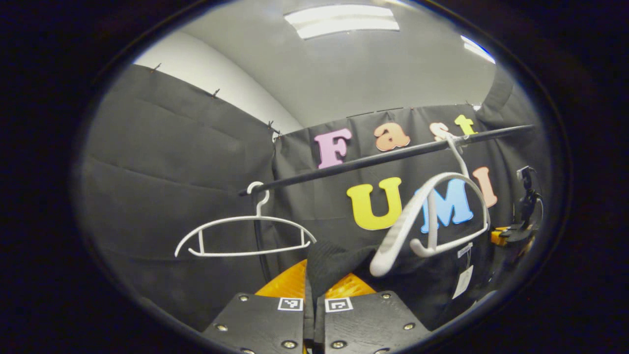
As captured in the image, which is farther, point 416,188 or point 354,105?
point 354,105

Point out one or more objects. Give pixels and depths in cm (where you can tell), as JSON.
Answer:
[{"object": "white hanger", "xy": [432, 216]}, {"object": "black knitted garment", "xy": [339, 258]}, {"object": "black rail", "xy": [373, 158], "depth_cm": 25.9}, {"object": "black upright post", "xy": [259, 246], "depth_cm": 34.9}]

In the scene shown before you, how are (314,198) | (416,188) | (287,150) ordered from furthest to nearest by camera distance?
(287,150)
(314,198)
(416,188)

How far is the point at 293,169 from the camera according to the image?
1.151 metres

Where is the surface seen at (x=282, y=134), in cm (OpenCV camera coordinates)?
(-28.0, -47.2, 137.4)

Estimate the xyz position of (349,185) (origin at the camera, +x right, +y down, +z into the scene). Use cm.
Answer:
(22.1, 3.8, 95.0)

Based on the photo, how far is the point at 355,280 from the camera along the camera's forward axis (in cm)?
8.5

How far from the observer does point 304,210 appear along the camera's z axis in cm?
97.1

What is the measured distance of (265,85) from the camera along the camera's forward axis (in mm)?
2051

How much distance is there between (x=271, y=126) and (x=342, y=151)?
0.817 m

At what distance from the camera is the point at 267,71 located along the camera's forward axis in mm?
1755

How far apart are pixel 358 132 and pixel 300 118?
2133 mm

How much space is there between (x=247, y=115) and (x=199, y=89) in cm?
50.9

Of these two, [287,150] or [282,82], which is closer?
[287,150]

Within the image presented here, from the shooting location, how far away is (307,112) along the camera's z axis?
9.003ft

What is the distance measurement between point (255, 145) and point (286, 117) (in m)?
1.646

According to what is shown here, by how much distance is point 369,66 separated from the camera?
1617 millimetres

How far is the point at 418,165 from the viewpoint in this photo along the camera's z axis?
0.803 m
